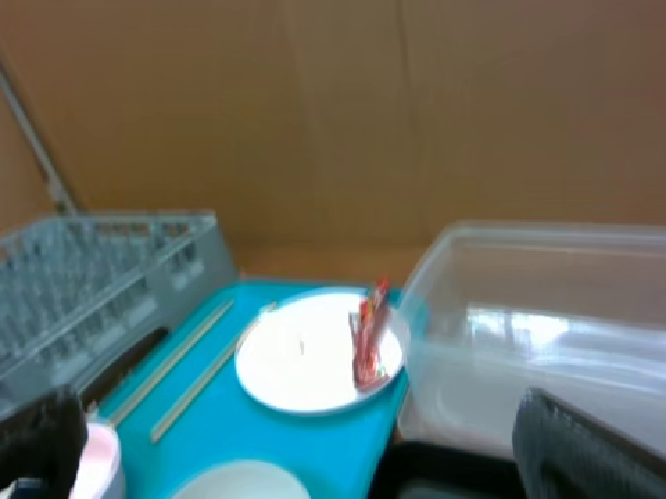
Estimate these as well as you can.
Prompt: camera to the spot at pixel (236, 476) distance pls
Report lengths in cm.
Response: 33.7 cm

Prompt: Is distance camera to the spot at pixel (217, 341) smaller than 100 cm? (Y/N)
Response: Y

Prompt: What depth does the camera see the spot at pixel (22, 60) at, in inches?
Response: 31.5 in

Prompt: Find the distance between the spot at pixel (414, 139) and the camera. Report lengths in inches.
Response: 24.1 in

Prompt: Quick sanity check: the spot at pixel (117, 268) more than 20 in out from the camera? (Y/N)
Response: Y

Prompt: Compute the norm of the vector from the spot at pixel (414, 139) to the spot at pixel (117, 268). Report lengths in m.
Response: 0.529 m

